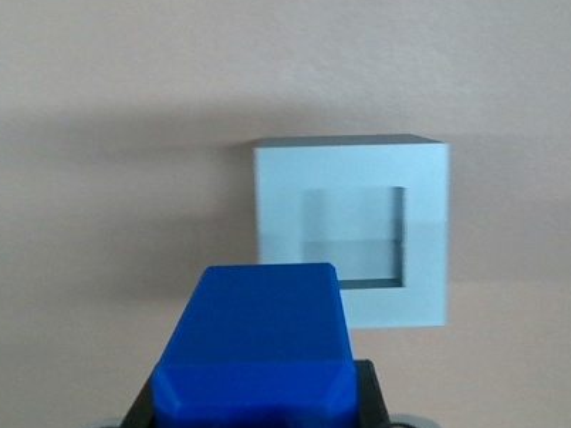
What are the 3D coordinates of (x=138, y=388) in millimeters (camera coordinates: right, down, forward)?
(-95, 113, 365)

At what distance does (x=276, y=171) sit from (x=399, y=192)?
0.060m

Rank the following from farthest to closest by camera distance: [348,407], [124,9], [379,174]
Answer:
[124,9] → [379,174] → [348,407]

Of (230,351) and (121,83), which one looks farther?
(121,83)

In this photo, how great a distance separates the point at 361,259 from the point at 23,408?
25.1 centimetres

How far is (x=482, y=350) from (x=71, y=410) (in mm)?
272

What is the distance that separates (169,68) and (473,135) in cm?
18.9

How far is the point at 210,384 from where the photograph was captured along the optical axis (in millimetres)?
126

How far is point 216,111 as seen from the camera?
33.0cm

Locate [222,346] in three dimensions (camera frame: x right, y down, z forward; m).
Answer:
(-0.016, 0.033, 0.139)

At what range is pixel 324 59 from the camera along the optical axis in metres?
0.323

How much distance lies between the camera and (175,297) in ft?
1.157

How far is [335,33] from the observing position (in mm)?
320

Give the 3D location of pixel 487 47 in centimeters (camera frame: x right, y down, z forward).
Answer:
(12.2, -10.1, 32.2)

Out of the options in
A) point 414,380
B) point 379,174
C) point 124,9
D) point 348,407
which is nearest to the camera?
point 348,407

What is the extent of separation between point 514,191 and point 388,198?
0.120m

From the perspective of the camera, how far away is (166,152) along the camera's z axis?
33.5 centimetres

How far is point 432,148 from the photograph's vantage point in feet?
0.830

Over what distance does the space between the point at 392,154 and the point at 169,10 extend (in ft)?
0.535

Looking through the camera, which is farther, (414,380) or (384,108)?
(414,380)

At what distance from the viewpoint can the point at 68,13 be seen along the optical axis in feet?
1.046

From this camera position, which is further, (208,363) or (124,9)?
(124,9)

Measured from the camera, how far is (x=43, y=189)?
0.339 m
